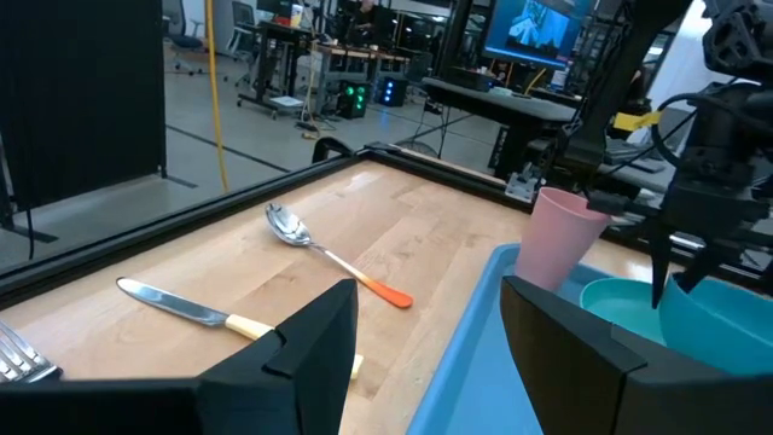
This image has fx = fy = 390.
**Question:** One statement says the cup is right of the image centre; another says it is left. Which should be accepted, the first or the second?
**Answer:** the first

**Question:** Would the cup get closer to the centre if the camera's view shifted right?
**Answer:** yes

